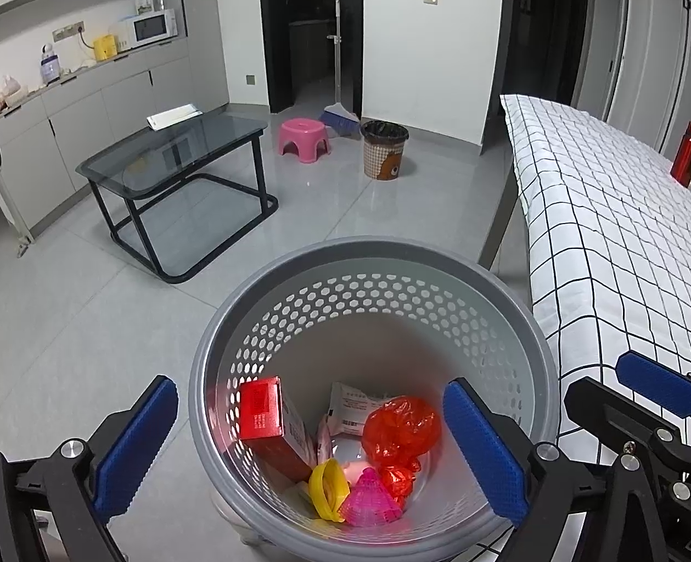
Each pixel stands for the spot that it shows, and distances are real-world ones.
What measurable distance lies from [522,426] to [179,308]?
1.187 meters

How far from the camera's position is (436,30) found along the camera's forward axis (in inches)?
65.61

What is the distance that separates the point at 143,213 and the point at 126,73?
107.9 centimetres

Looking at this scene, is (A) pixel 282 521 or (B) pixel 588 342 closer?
(A) pixel 282 521

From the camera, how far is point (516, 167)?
50.2 centimetres

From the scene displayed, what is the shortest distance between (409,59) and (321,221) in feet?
4.555

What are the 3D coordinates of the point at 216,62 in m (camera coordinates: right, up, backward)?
(-1.041, 1.864, -2.269)

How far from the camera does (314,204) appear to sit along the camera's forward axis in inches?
63.08

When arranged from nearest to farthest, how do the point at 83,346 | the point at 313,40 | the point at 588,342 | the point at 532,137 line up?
the point at 588,342 < the point at 532,137 < the point at 83,346 < the point at 313,40

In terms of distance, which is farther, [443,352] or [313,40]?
[313,40]

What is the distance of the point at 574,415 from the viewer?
102 mm

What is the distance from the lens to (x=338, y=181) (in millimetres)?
1766

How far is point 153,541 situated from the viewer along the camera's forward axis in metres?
0.591

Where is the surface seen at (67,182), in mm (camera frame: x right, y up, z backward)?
(-1710, 635, -1499)

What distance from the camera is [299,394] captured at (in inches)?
14.52

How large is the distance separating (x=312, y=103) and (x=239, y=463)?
10.086ft

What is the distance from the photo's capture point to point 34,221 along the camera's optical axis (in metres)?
1.362

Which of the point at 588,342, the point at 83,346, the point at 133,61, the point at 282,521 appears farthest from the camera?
the point at 133,61

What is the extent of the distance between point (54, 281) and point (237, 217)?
99.9 cm

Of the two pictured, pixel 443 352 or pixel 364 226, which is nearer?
pixel 443 352

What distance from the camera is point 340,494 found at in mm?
331

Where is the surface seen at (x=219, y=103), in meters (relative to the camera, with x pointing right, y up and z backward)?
(-1.076, 1.582, -2.525)

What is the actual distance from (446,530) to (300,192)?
1663 millimetres
